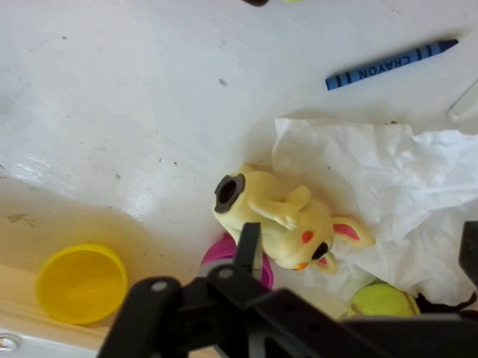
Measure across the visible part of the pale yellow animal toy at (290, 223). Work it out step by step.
Real size ≈ 5.5 cm
Opposite edges: (271, 258), (309, 190)
Size in the image = sqrt((309 - 271)^2 + (258 - 190)^2) = 78 px
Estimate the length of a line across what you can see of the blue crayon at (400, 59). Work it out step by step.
Real size ≈ 8.5 cm
Opposite edges: (325, 84), (458, 40)
Size in the image = sqrt((458 - 325)^2 + (84 - 40)^2) = 140 px
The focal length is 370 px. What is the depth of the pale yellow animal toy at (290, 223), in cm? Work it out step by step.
Depth = focal length * real size / size in the image = 370 * 5.5 / 78 = 26.1 cm
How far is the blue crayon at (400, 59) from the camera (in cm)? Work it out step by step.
Depth = focal length * real size / size in the image = 370 * 8.5 / 140 = 22.5 cm
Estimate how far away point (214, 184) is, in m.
0.282
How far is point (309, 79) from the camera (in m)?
0.242
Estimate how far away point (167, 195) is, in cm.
28.5
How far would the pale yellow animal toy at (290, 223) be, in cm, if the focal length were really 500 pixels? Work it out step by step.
Depth = focal length * real size / size in the image = 500 * 5.5 / 78 = 35.3 cm
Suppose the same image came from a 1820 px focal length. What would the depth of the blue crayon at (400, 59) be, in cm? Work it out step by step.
Depth = focal length * real size / size in the image = 1820 * 8.5 / 140 = 110.5 cm
